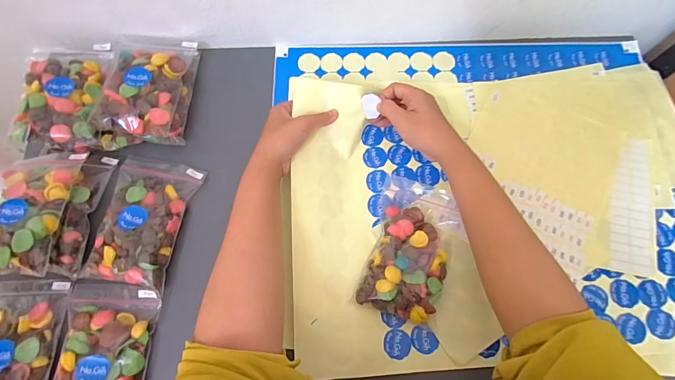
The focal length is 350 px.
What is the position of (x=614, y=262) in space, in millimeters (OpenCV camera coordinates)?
(300, 78, 381)

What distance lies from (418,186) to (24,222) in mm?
421

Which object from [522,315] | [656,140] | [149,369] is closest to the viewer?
[522,315]

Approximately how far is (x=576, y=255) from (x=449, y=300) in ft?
0.487

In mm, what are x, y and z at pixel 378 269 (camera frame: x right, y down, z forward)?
(42, 82, 363)

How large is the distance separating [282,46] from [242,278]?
32.9 cm

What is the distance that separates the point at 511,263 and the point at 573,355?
0.260 feet

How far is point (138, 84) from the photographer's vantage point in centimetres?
40.2

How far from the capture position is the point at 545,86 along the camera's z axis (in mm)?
450

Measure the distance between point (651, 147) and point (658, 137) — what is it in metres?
0.017

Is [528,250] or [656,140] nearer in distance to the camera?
[528,250]

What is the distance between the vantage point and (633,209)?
396 mm

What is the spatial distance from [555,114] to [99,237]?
1.809ft

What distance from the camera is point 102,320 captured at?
36.9 centimetres

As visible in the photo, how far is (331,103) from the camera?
41.5 cm

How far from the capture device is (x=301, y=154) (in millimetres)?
405

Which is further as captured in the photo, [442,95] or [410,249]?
[442,95]

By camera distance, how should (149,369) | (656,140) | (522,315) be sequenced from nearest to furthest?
1. (522,315)
2. (149,369)
3. (656,140)

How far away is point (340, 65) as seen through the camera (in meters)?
0.473

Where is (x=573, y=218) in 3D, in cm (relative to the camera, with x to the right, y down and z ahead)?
(26.6, 3.3, 39.6)

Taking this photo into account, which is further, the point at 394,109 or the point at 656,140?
the point at 656,140

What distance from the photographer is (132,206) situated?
1.278ft

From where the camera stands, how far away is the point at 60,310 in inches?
14.62
